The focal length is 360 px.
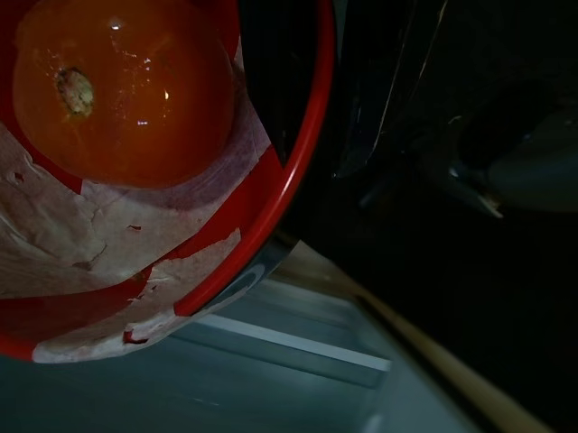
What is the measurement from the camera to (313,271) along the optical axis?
2.181ft

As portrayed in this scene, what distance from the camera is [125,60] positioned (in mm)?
85

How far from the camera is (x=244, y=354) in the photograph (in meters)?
0.38

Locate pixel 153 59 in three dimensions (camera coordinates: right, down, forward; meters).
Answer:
(-0.032, -0.040, 0.084)

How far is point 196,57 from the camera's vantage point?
87 mm

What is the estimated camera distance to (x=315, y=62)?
2.37 inches

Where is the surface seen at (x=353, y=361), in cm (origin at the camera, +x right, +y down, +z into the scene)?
(6.8, 14.1, 37.1)

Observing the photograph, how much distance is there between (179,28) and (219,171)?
50mm

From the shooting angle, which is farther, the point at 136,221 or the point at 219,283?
the point at 136,221

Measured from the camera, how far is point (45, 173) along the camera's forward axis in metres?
0.13

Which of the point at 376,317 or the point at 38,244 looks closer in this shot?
the point at 38,244

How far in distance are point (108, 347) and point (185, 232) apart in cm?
6.4

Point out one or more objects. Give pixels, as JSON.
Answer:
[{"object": "red bowl", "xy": [270, 181]}]

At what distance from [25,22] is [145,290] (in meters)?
0.08

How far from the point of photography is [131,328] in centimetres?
7.2

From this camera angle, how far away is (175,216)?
0.436 feet

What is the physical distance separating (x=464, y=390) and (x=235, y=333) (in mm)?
215
